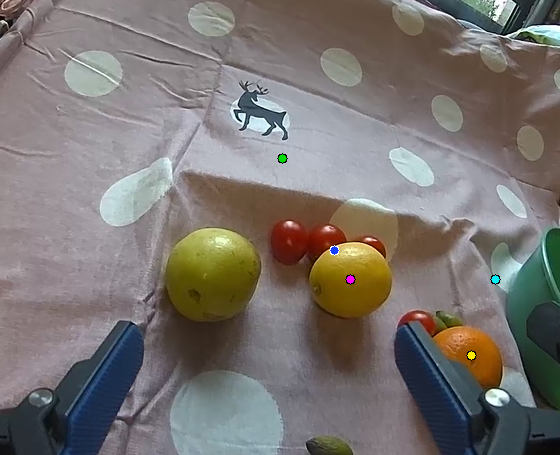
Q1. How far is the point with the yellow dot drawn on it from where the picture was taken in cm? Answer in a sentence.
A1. Its depth is about 18.2 cm.

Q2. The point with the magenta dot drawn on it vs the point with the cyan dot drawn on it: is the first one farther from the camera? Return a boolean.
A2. false

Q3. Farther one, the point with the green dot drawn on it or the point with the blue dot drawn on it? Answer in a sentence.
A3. the point with the green dot drawn on it

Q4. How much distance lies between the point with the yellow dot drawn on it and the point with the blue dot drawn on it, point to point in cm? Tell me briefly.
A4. Just about 11.2 cm.

